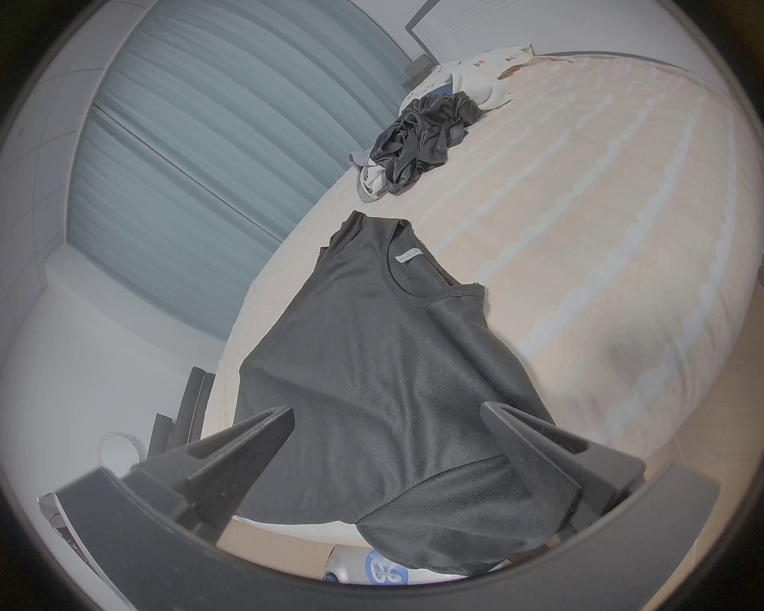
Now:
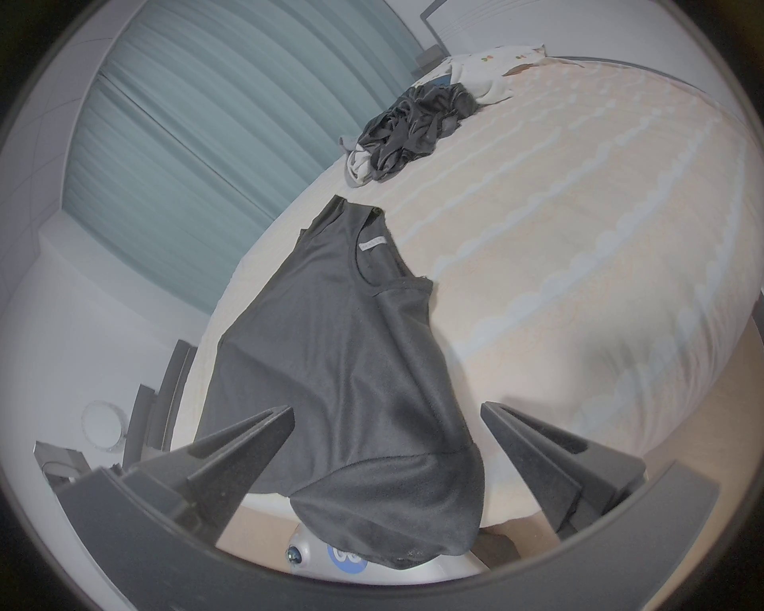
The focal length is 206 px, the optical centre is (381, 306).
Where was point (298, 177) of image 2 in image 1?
[302, 198]
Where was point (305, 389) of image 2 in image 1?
[359, 409]
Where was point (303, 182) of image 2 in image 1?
[307, 202]
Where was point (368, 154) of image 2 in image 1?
[381, 168]
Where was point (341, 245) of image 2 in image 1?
[370, 259]
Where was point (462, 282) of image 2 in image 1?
[512, 285]
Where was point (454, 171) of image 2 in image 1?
[475, 179]
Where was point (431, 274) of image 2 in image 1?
[480, 280]
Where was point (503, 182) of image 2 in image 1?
[528, 186]
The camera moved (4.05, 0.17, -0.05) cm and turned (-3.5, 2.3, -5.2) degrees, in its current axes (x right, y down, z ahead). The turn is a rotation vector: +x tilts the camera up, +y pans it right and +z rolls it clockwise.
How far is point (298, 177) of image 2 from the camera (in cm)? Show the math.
Same point in image 1: (302, 198)
Lens distortion: too large to triangulate
Depth ≈ 136.1 cm
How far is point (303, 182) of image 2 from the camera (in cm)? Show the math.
Same point in image 1: (307, 202)
Lens distortion: too large to triangulate
Depth ≈ 139.7 cm
